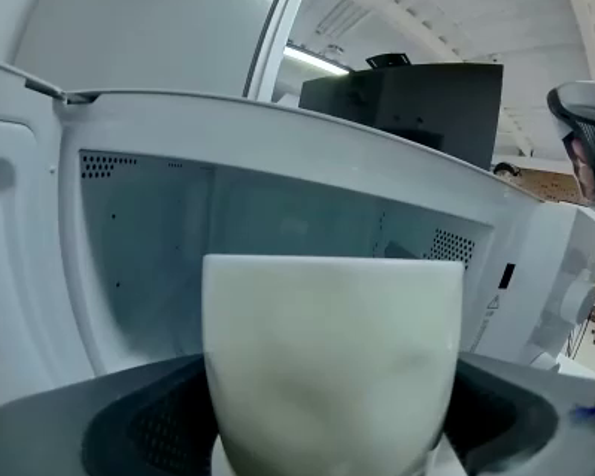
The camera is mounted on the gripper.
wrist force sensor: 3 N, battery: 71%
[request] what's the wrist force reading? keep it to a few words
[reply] 3 N
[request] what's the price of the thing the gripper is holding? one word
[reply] Unknown
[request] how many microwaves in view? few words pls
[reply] just one
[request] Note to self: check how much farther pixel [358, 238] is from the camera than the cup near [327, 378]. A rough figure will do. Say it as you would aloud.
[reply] Thirty-five centimetres.
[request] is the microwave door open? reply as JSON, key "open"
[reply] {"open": true}
